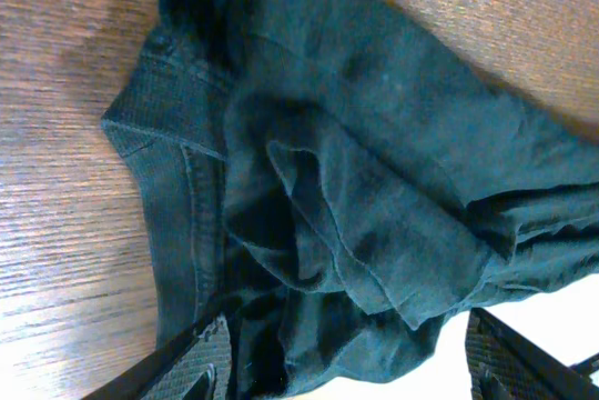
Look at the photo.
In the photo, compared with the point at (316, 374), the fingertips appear higher.
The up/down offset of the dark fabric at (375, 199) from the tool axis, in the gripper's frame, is 1.2 centimetres up.
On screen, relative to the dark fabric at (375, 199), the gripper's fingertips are lower.
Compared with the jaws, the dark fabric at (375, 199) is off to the right.
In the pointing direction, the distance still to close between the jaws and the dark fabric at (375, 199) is 5.3 centimetres.
